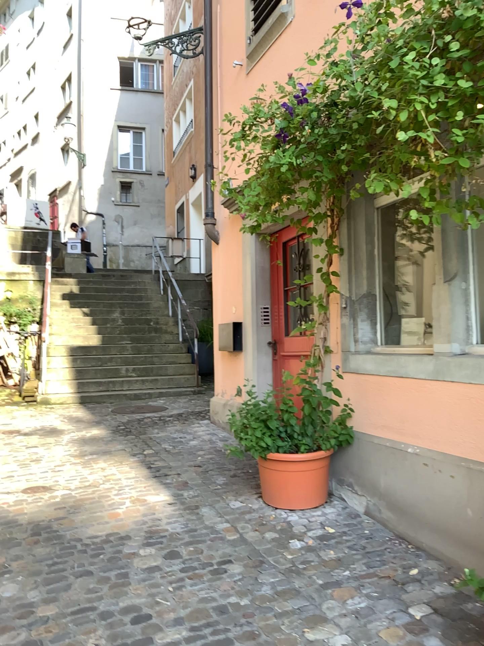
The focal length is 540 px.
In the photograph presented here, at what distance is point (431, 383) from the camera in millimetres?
2785

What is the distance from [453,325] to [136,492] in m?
2.30

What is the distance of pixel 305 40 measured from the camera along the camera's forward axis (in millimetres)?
4098

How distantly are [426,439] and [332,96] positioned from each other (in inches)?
75.6

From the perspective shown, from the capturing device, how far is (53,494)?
3.57m

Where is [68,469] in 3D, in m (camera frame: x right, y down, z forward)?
(-1.31, 1.11, 4.04)

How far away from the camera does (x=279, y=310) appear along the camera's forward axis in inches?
189

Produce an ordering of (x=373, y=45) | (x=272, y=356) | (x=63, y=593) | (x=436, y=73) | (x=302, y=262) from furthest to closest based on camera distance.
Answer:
(x=272, y=356), (x=302, y=262), (x=63, y=593), (x=373, y=45), (x=436, y=73)

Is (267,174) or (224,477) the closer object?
(267,174)

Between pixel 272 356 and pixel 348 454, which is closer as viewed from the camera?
pixel 348 454

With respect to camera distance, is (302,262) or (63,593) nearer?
(63,593)

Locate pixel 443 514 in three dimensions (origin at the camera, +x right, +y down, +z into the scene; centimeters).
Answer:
(98, 95, 263)

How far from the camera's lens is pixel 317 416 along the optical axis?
11.4 ft

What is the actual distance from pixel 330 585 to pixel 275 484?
956mm

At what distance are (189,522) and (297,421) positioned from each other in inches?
36.6

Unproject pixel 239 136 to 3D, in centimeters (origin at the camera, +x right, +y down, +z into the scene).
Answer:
(-2, -116, 337)

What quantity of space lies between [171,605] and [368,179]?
6.75ft

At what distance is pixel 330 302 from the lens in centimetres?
359

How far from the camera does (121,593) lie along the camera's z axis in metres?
2.40

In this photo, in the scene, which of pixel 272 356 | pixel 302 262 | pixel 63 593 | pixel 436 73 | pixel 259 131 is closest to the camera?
pixel 436 73

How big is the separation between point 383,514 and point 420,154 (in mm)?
1970

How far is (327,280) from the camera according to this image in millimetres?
3580

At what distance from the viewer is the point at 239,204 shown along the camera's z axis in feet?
10.8
